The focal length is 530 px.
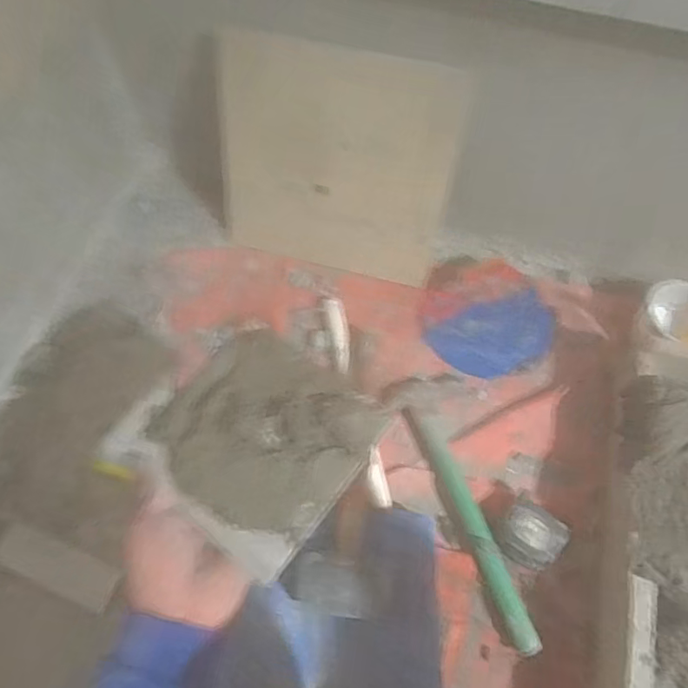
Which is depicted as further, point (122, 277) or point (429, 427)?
point (122, 277)

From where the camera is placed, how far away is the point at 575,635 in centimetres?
55.8

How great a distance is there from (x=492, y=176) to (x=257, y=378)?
0.495m

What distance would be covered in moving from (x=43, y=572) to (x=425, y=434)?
0.494 m

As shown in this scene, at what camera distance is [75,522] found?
672 mm

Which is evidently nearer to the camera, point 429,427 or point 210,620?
point 210,620

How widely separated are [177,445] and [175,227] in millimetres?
524

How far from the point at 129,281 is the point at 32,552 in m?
0.367

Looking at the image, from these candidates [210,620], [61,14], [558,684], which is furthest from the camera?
[61,14]

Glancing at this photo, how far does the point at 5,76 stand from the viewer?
567 millimetres

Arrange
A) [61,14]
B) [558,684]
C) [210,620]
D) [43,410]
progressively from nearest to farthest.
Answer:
[210,620] < [558,684] < [61,14] < [43,410]

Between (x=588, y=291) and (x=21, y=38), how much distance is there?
76.2cm

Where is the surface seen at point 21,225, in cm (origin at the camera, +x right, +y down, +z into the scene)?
(-39.0, -14.3, 64.4)

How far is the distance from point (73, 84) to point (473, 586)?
76.7cm

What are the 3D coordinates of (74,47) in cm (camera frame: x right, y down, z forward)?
(-32.9, -36.2, 65.1)

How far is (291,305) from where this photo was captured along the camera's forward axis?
0.763 m

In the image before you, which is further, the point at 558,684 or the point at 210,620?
the point at 558,684

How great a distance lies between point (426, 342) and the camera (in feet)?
2.381

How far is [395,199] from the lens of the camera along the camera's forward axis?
27.39 inches

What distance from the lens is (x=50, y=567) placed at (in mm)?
651

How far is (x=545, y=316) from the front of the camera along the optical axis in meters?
0.738

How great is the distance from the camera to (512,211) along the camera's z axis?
752mm

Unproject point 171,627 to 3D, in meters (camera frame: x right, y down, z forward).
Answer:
(-0.104, 0.171, 0.322)
